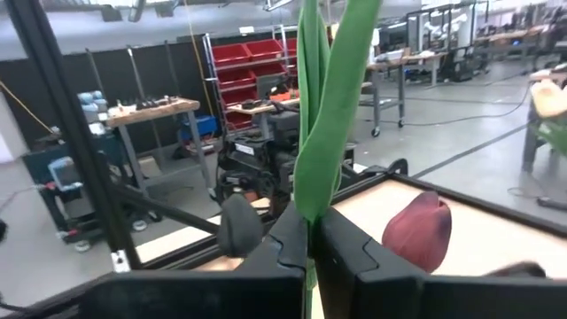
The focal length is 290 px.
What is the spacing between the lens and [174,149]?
344.0cm

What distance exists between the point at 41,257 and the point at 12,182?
2567 millimetres

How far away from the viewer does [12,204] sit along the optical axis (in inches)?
134.04

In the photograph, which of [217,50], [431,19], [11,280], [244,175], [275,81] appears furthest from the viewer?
[431,19]

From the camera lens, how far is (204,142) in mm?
4356

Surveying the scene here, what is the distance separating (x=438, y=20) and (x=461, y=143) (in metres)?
2.851

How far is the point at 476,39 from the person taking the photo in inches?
203.14

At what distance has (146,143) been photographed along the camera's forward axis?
136.66 inches

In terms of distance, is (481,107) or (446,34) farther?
(446,34)

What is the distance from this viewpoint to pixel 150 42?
420.5cm

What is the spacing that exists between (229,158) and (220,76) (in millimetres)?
3839

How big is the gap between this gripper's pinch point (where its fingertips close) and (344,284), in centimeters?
4.4

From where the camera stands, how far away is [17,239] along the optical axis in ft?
8.373

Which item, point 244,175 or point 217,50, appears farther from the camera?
point 217,50

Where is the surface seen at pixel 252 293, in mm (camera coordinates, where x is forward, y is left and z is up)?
(35, 4, -16)

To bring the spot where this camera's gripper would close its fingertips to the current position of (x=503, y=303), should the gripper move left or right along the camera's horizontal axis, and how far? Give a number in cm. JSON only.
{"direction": "right", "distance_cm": 1.7}

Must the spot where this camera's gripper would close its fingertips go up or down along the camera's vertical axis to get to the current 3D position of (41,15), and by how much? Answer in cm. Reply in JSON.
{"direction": "up", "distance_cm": 23.0}

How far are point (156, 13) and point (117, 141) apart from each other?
2.768 meters

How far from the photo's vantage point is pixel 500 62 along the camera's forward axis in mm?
5211

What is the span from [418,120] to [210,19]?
350.4 centimetres

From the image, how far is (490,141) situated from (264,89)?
9.061ft

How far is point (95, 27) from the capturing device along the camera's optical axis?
3.875 m

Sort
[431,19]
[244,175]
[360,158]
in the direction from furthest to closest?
[431,19], [360,158], [244,175]

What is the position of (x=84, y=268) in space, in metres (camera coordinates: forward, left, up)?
(2.019, 1.430, -0.764)

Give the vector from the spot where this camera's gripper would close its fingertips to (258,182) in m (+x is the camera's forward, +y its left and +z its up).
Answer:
(0.636, 0.081, -0.037)

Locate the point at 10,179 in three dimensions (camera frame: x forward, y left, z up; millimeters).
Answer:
(4024, 3904, -264)

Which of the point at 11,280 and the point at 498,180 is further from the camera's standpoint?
the point at 498,180
